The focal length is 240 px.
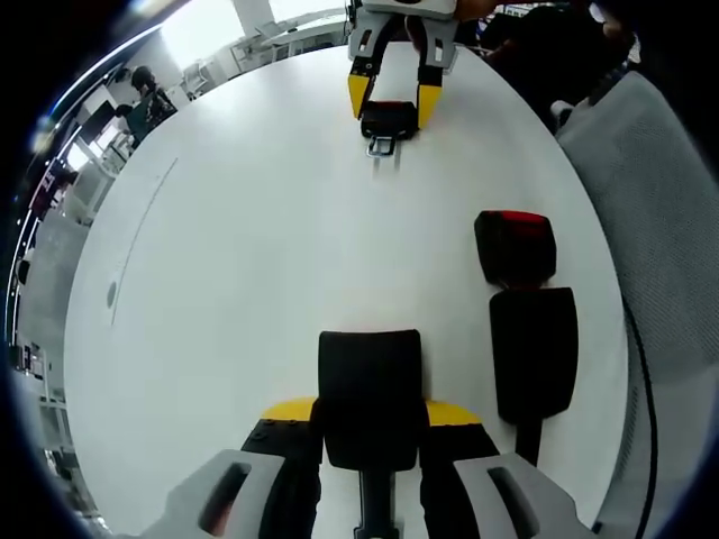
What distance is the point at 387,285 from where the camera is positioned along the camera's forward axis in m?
0.154

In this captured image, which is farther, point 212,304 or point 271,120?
point 271,120

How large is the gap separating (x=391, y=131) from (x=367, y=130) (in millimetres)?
22

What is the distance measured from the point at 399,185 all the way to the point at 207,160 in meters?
0.279

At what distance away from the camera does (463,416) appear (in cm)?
8.1

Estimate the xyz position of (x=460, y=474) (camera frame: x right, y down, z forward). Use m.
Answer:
(0.025, 0.052, 0.048)

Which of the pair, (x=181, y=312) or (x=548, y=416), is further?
(x=181, y=312)

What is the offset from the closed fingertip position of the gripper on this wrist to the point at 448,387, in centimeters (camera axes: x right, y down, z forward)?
(4.3, 0.2, 1.3)

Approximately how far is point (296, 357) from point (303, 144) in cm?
20.9

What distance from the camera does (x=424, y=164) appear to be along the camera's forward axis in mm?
184

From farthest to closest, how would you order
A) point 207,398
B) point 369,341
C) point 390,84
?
1. point 390,84
2. point 207,398
3. point 369,341

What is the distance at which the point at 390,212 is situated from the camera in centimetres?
17.1

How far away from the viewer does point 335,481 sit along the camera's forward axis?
0.380 feet

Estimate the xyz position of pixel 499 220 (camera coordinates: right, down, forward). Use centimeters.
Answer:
(7.7, -4.0, 12.5)

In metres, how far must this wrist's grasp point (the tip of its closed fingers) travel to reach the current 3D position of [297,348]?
0.063

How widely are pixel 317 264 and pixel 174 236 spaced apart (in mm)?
197

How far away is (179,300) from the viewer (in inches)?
6.79

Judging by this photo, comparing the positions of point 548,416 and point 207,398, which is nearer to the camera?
point 548,416

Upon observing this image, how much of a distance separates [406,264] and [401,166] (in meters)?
0.093

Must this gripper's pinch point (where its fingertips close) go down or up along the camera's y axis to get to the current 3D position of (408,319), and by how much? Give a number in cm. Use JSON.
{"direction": "up", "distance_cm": 3.8}

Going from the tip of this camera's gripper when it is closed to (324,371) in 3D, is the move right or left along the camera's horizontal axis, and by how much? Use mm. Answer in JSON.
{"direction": "left", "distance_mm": 26}

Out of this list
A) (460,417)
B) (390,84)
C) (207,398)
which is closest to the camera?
(460,417)

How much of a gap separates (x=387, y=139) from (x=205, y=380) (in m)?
0.260

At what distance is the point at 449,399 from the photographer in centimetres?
12.7

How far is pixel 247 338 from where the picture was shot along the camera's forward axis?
15.3cm

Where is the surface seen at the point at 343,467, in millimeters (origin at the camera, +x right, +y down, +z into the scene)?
(-15, 95, 98)

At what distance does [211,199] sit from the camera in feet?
0.682
